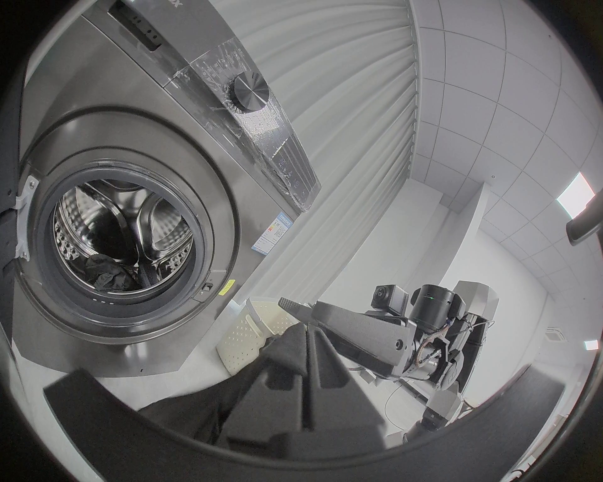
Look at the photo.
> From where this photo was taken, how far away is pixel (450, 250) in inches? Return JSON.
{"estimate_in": 84.1}
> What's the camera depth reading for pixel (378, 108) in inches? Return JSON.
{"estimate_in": 39.5}
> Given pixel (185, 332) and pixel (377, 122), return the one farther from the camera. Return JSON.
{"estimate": "pixel (377, 122)"}
